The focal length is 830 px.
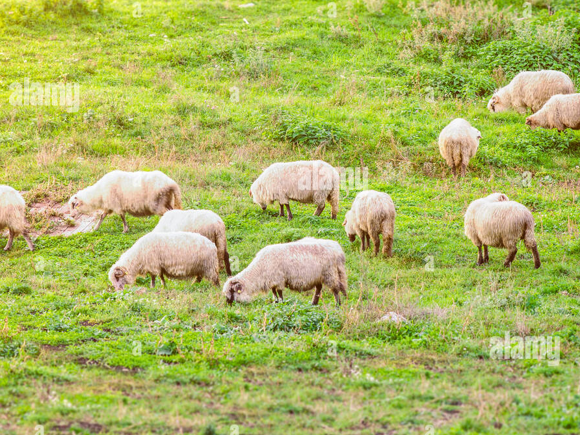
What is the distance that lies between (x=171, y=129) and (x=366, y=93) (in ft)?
16.7

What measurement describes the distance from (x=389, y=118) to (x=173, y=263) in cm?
871

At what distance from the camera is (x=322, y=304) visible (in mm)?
11331

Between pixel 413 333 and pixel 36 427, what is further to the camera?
pixel 413 333

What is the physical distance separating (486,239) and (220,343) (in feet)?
17.6

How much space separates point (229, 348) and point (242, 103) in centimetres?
1141

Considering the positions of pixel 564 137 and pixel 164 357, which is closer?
pixel 164 357

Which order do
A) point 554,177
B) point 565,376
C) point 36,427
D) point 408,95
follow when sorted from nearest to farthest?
point 36,427 < point 565,376 < point 554,177 < point 408,95

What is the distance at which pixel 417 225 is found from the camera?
1471 cm

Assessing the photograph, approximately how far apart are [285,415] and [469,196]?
912cm

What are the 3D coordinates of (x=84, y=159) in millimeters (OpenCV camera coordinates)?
(-4280, -1207, 17440)

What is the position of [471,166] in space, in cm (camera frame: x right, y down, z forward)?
(390, -111, 1762)

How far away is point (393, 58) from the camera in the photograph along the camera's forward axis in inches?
893

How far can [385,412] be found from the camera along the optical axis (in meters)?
8.04

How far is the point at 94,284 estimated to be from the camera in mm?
12244

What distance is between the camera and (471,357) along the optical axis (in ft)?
31.5

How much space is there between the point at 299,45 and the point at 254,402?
53.5 ft

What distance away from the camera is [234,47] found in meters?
22.6

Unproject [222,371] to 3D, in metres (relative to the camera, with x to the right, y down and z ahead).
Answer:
(-0.74, 1.68, 9.08)

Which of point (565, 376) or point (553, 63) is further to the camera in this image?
point (553, 63)

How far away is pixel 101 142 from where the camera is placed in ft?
59.3

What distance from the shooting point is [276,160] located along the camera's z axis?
57.9 ft

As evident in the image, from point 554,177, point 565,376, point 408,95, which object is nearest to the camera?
point 565,376
